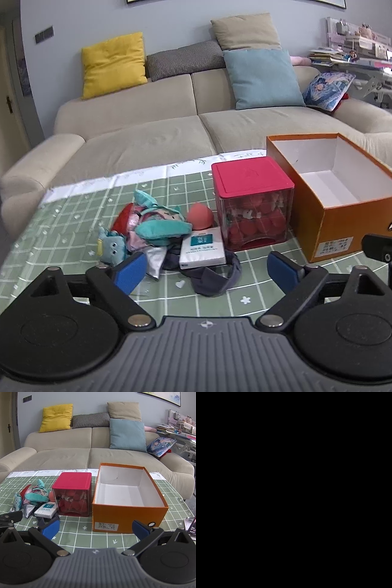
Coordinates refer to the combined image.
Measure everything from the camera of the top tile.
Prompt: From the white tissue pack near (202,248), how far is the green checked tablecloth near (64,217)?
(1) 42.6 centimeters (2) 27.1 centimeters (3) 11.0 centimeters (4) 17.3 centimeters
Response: 1

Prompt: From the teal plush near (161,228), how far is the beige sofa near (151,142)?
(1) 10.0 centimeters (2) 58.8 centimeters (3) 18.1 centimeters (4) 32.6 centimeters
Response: 2

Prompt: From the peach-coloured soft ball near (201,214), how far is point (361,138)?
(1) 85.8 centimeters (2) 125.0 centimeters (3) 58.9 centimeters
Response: 1

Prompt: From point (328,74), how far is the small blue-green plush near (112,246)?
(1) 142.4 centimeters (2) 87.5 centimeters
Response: 1

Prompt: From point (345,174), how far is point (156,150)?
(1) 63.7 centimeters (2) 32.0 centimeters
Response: 1

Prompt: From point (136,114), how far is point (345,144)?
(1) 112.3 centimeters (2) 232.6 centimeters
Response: 1

